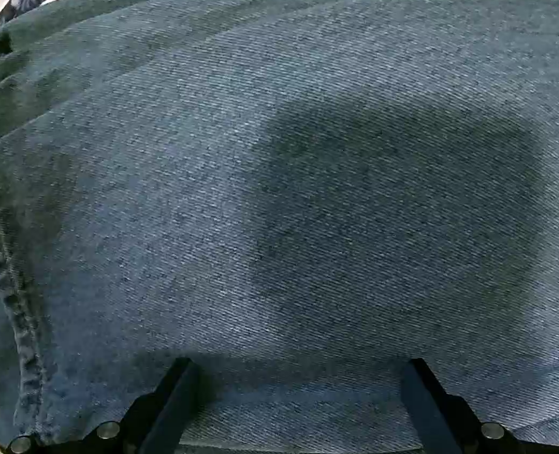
Calculate the distance from the blue jeans at (x=301, y=190) to the spot at pixel (x=426, y=293). [cm] Just the number.
6.4
What's the depth to the blue jeans at (x=301, y=190), in cm? Just the number.
12.6
I need the actual distance from the spot at pixel (x=51, y=96) to the spot at pixel (x=436, y=63), not the on-screen one. [cm] Just the number.
18.3
Give me the range from the camera to the spot at pixel (x=51, y=96). [cm] Just the number.
13.4
